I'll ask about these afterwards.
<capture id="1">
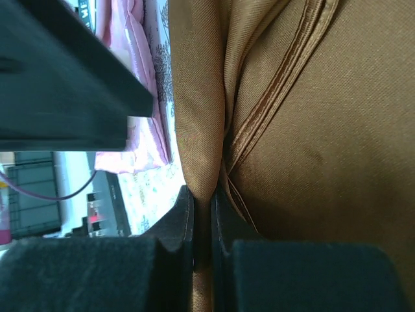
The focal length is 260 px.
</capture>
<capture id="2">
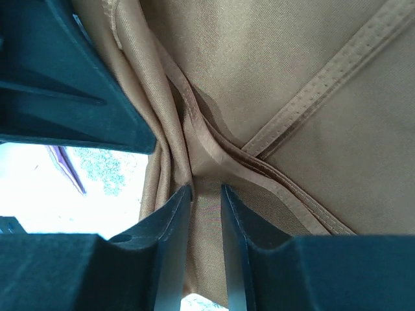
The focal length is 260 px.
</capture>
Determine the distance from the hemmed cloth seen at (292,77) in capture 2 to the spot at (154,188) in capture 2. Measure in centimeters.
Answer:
10.5 cm.
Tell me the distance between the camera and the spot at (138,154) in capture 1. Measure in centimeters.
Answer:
23.5 cm.
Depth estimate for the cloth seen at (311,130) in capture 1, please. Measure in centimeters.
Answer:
9.2 cm.
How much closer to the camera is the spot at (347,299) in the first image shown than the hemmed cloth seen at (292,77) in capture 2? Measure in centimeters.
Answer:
8.2 cm.
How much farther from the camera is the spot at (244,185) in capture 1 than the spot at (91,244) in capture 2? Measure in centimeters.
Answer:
9.3 cm.
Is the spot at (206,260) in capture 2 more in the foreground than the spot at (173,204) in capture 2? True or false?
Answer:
False.
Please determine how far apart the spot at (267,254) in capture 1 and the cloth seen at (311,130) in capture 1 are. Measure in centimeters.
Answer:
7.0 cm.
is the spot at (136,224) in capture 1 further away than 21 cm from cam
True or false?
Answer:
True.
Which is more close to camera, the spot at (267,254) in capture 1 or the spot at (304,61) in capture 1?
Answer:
The spot at (267,254) in capture 1.
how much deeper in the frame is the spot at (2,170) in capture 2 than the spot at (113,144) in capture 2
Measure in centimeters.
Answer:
20.6 cm.
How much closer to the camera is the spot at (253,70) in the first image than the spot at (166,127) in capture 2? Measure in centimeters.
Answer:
3.1 cm.
